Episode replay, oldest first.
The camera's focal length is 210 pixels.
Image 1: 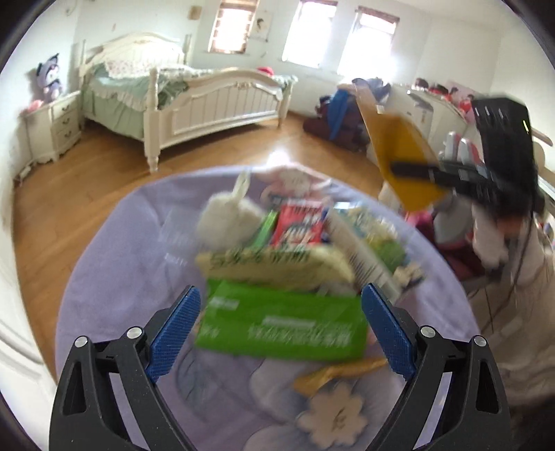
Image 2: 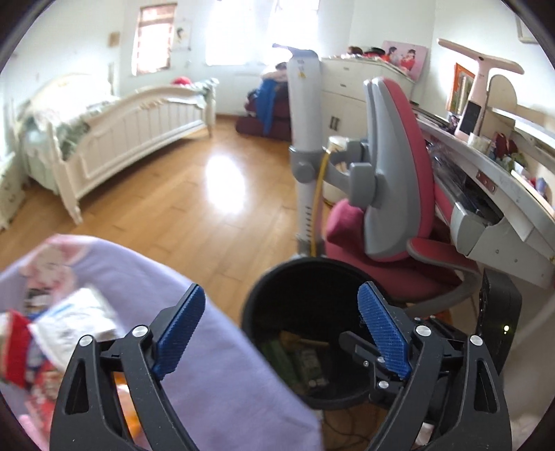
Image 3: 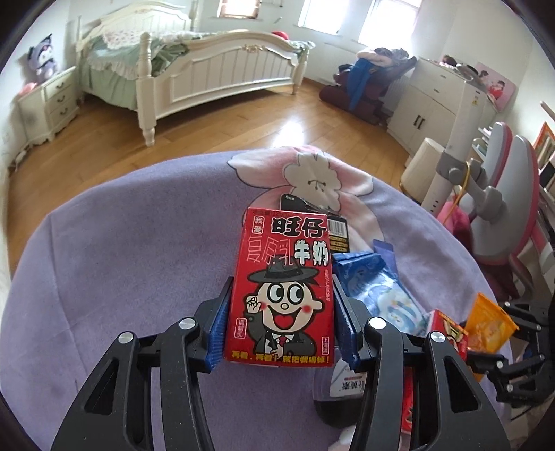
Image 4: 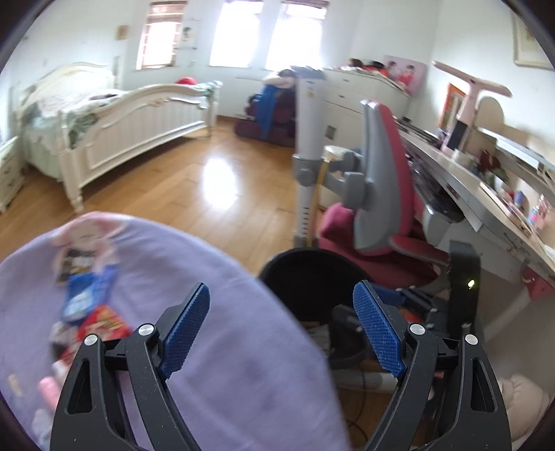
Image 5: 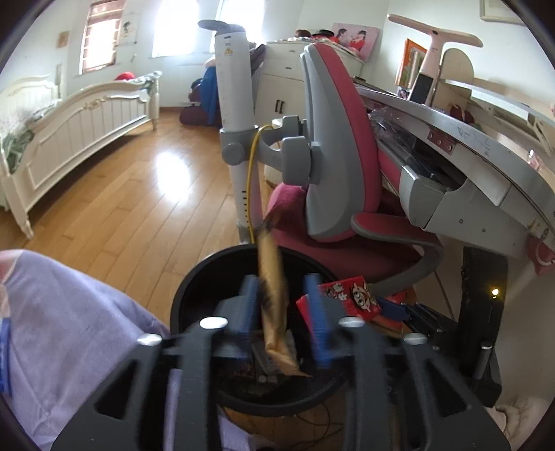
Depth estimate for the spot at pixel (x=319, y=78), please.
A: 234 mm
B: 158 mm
A: 234 mm
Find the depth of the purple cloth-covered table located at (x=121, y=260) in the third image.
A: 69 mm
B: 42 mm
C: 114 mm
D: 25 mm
C: 114 mm
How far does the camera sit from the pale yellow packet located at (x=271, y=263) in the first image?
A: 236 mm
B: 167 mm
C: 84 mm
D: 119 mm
B: 167 mm
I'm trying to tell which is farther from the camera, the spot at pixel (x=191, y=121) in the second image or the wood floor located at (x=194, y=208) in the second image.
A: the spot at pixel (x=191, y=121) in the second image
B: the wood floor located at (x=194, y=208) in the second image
A: the spot at pixel (x=191, y=121) in the second image
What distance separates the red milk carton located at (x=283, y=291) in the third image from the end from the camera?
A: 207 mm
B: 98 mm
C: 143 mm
B: 98 mm
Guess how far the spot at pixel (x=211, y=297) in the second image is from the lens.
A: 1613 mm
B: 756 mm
B: 756 mm
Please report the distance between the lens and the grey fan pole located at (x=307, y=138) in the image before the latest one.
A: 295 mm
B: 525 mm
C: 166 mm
B: 525 mm
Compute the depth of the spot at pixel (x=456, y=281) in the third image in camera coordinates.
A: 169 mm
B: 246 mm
A: 169 mm
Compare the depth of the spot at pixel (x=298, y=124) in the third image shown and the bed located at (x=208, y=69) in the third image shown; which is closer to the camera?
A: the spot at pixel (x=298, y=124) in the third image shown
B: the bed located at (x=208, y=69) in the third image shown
B: the bed located at (x=208, y=69) in the third image shown
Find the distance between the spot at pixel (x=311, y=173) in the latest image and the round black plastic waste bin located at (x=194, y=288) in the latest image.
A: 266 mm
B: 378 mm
A: 266 mm
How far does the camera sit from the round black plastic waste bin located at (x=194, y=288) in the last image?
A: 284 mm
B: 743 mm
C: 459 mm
A: 284 mm
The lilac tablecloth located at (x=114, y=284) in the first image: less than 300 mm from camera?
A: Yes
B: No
A: Yes
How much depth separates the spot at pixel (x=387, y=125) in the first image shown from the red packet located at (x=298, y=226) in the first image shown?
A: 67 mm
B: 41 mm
A: 67 mm
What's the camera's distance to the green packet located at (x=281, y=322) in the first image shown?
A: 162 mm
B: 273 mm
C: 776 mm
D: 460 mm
A: 162 mm
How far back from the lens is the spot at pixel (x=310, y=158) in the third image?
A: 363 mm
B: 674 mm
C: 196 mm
C: 196 mm
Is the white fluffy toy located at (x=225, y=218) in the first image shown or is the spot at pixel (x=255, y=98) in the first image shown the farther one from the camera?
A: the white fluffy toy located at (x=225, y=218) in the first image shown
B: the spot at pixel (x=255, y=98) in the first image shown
B: the spot at pixel (x=255, y=98) in the first image shown
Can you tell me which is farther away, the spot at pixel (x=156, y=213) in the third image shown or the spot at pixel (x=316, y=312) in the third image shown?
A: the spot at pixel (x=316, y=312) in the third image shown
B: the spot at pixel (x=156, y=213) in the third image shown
B: the spot at pixel (x=156, y=213) in the third image shown
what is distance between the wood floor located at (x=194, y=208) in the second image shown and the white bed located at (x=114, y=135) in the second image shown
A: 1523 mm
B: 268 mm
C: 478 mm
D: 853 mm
D: 853 mm
